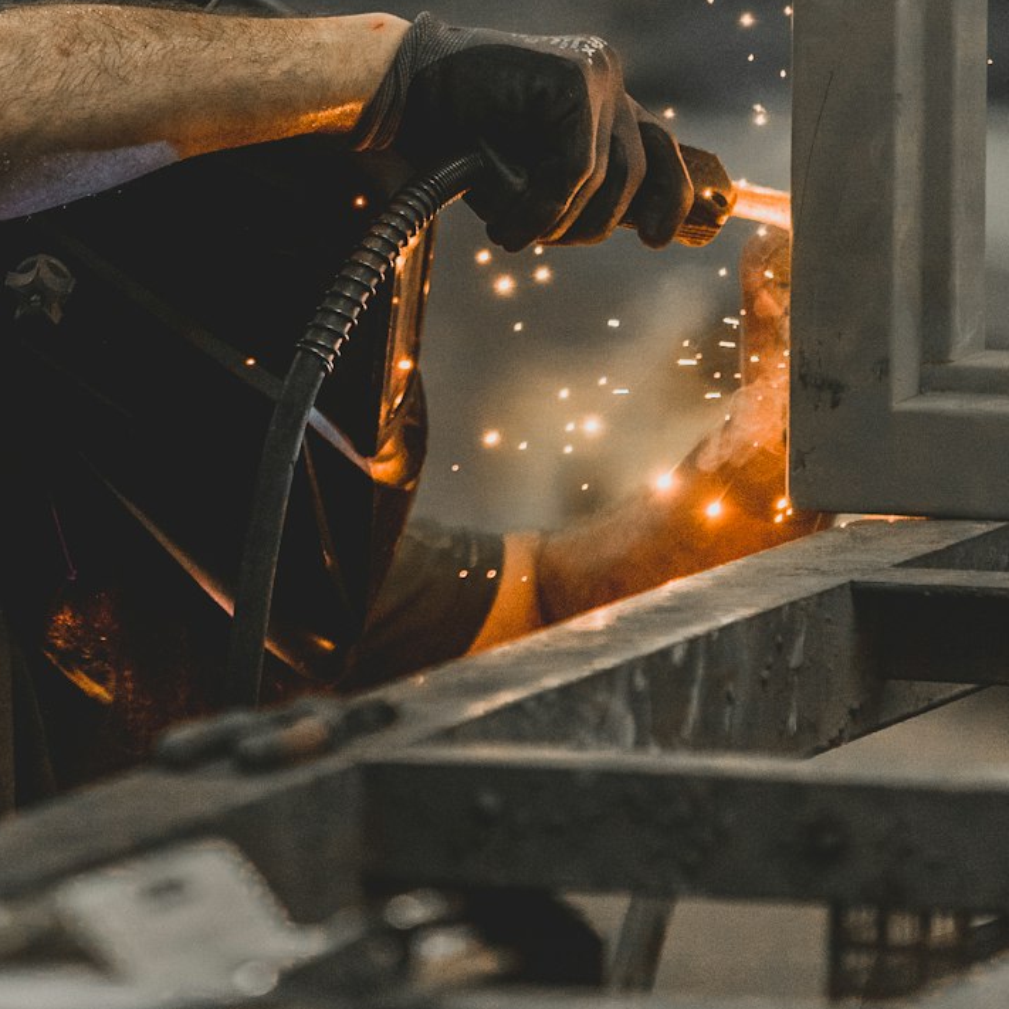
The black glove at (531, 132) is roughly 0.10 meters across.
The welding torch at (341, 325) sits 1.59 meters from the camera.
